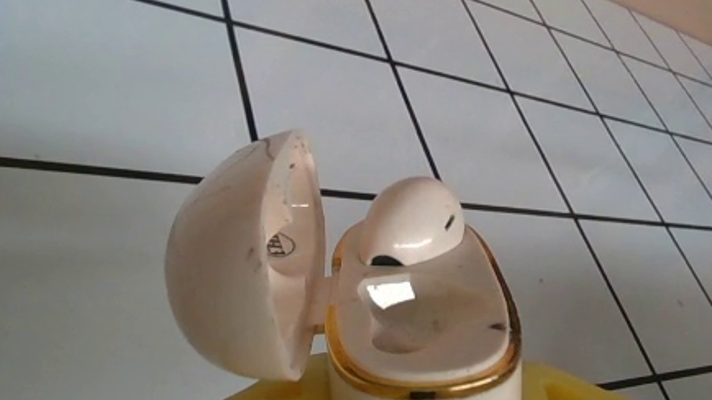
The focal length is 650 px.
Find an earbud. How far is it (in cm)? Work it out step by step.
Location: (415, 222)
Endpoints: (365, 221), (463, 221)
Size in pixels = 463 - 365 = 98 px
Physical size ~ 1.4 cm
Depth = focal length * physical size / size in pixels = 650 * 1.4 / 98 = 9.3 cm
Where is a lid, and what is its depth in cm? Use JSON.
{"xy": [248, 238], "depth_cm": 6.5}
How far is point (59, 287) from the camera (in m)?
0.195
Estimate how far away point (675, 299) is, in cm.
39.3
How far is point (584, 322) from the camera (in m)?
0.329
